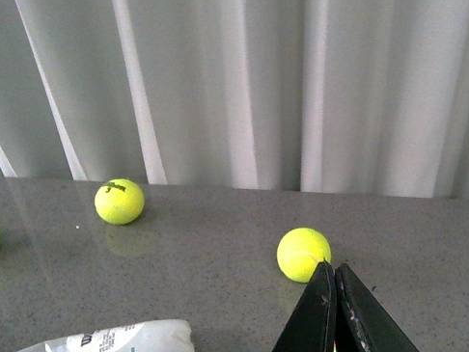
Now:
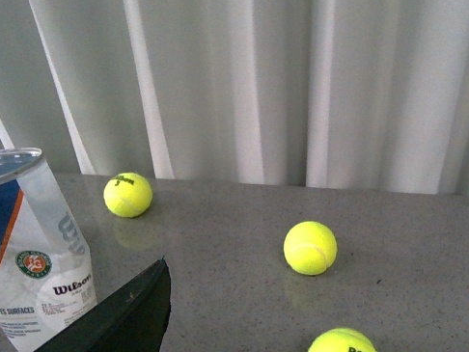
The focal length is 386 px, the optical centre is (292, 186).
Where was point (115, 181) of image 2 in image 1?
[106, 188]
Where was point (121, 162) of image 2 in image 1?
[113, 168]
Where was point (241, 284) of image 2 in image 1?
[234, 293]
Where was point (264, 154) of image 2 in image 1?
[258, 158]
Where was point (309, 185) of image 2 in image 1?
[303, 190]
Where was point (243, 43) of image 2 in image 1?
[235, 47]
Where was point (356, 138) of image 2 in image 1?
[351, 141]
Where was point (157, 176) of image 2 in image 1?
[150, 182]
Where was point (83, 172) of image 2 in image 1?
[75, 177]
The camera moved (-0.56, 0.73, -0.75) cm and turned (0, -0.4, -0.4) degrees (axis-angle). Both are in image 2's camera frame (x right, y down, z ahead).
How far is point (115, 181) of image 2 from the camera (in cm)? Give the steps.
In image 1: (106, 188)
Lens distortion: small
Corrected for the turn = (106, 188) rotated by (0, 0.4, 0.4) degrees = (109, 187)
Parallax in x = 109 − 115 = -6 px, too small to triangulate
Depth ≈ 58.7 cm
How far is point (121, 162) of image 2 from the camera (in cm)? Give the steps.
In image 1: (113, 168)
Lens distortion: small
Corrected for the turn = (113, 168) rotated by (0, 0.4, 0.4) degrees = (116, 167)
Parallax in x = 116 − 121 = -5 px, too small to triangulate
Depth ≈ 74.4 cm
